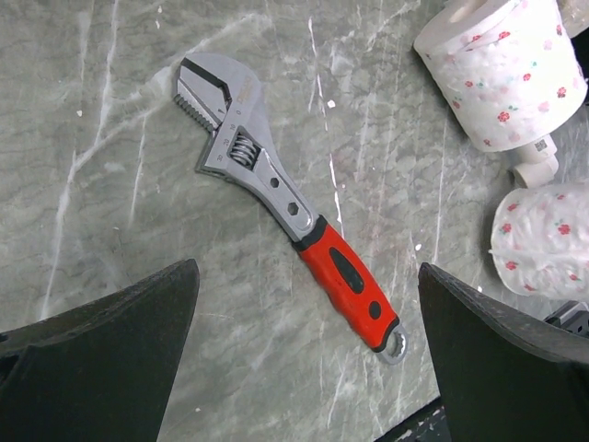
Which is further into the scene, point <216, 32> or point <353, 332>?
point <353, 332>

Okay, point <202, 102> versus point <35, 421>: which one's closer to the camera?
point <35, 421>

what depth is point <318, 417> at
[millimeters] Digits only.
268

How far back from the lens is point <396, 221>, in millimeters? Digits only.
325

